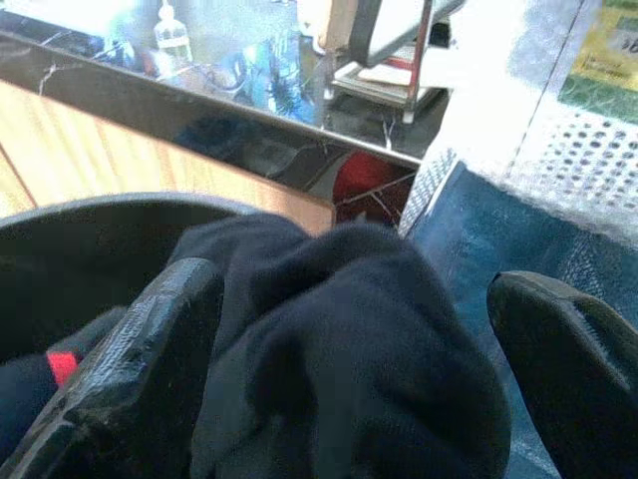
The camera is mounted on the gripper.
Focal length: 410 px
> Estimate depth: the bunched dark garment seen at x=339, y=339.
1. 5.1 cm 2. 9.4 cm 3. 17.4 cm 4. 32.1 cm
2.
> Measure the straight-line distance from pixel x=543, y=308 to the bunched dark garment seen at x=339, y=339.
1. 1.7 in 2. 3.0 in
1.
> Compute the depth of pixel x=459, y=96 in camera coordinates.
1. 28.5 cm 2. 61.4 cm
1.
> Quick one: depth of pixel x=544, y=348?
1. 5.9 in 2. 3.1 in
2.
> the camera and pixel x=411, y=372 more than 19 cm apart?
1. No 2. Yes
1.
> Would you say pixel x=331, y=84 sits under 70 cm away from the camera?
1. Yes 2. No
1.
